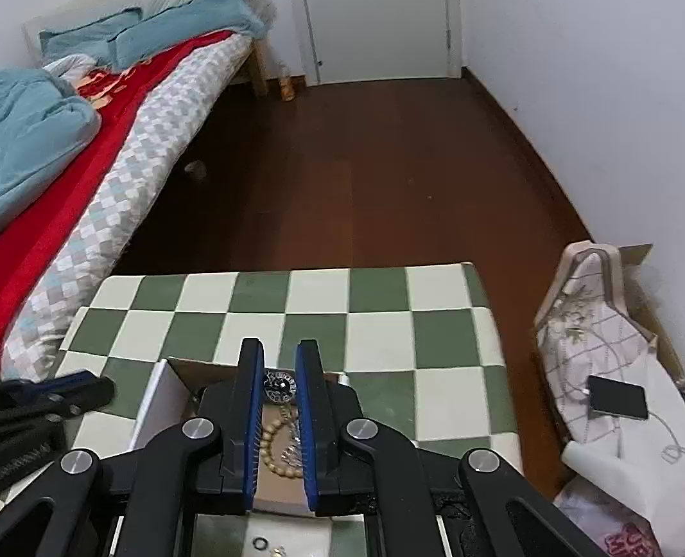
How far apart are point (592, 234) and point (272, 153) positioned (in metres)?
1.277

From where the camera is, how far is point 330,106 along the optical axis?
6.243 feet

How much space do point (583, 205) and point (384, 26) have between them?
4.846ft

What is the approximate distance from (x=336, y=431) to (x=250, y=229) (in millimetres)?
1251

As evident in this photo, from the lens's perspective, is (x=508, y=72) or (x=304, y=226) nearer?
(x=304, y=226)

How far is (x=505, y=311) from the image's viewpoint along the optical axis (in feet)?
3.262

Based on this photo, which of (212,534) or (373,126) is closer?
(212,534)

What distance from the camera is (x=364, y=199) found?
1.347m

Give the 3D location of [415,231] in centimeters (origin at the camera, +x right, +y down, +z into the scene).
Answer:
(22.9, -14.3, 122.2)

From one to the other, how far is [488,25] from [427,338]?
173.8 centimetres

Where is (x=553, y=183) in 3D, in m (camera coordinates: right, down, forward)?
(0.759, -0.314, 1.235)

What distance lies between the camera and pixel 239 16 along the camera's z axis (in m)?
1.511

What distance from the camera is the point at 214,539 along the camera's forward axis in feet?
0.968

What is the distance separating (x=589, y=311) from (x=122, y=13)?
8.008 ft

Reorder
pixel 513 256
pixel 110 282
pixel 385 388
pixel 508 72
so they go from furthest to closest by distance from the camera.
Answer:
pixel 508 72
pixel 513 256
pixel 110 282
pixel 385 388

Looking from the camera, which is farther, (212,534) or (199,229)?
(199,229)

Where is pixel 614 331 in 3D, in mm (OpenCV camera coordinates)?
(575, 119, 682)

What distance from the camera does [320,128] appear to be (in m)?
1.737

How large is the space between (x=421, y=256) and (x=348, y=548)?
93.1 cm

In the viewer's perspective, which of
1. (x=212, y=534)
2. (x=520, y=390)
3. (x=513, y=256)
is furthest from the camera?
(x=513, y=256)

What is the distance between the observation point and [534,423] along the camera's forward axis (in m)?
0.778

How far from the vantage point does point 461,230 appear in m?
1.212

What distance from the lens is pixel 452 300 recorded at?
1.542 feet
